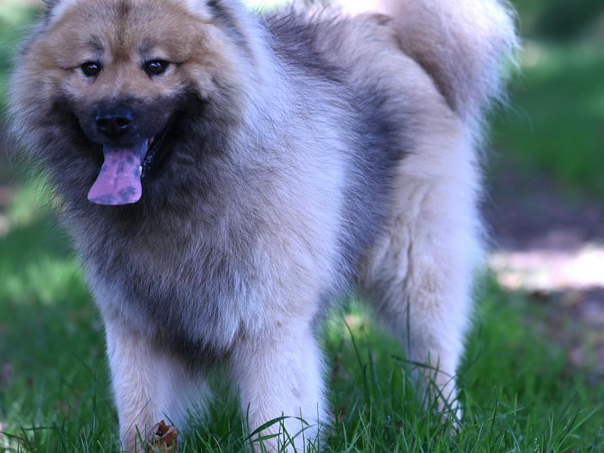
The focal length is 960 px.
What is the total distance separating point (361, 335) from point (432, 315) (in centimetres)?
50

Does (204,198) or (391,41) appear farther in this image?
(391,41)

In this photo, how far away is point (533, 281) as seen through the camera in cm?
634

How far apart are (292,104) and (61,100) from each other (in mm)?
756

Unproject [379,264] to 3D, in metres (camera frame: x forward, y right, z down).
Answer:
(3.79, 0.30, 0.15)

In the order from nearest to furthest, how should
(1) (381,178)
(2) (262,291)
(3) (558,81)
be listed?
1. (2) (262,291)
2. (1) (381,178)
3. (3) (558,81)

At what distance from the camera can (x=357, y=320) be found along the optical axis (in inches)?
187

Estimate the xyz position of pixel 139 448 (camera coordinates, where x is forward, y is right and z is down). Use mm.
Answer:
(3097, -525, 720)

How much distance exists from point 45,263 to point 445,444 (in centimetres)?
320

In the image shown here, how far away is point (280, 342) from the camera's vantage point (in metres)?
3.01

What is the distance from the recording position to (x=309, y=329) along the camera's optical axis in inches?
123

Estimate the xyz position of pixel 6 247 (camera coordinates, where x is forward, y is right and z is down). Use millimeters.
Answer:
(6085, -1913, 135)

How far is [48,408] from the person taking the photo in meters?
3.66

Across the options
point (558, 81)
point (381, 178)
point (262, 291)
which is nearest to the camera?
point (262, 291)

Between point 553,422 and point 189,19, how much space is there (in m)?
1.80

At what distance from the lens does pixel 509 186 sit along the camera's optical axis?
9117 millimetres

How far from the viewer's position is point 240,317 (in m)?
2.98

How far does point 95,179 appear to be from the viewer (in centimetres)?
302

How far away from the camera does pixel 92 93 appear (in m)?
2.77

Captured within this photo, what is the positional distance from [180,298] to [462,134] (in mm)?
1495

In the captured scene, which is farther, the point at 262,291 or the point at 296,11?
the point at 296,11

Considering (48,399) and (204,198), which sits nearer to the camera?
(204,198)

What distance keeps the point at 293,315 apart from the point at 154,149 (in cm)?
68
